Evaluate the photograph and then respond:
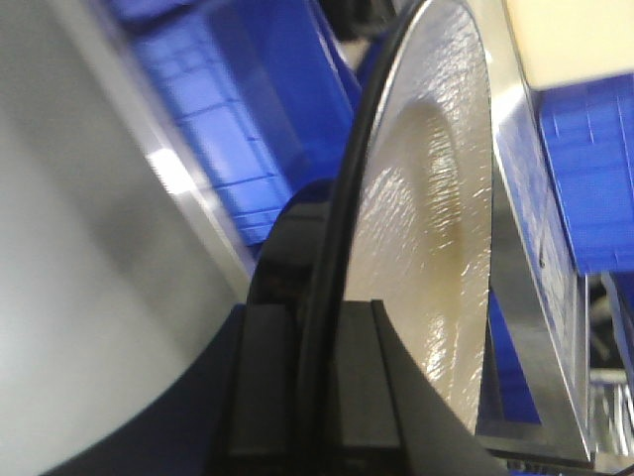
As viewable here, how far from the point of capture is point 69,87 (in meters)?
0.963

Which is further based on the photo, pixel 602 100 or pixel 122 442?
pixel 602 100

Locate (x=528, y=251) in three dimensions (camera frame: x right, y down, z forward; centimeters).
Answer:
(32.9, 5.1, 73.7)

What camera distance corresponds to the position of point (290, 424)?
0.252 feet

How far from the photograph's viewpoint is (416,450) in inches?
2.69

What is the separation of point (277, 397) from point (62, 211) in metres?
1.095

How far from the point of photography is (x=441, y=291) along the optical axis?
0.811 feet

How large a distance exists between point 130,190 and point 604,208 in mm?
1060

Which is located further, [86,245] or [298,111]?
[86,245]

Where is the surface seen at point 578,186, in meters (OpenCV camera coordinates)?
(0.598, -0.066, 1.096)

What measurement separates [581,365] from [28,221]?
114.6cm

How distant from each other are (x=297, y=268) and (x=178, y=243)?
1115 mm

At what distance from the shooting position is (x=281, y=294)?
110mm

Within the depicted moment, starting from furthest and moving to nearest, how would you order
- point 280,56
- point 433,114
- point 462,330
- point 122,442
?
point 280,56 → point 462,330 → point 433,114 → point 122,442

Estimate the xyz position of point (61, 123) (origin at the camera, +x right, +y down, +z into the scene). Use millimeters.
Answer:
(-464, -177, 936)

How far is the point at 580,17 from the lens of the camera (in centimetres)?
89.3

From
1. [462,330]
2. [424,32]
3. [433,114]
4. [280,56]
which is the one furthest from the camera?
[280,56]

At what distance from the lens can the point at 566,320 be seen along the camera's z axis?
95.5cm

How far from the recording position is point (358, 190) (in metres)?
0.103

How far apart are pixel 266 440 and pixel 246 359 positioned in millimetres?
19

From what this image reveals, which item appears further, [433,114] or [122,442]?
[433,114]

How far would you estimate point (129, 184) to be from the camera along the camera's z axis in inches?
42.71

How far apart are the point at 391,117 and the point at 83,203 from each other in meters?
1.051
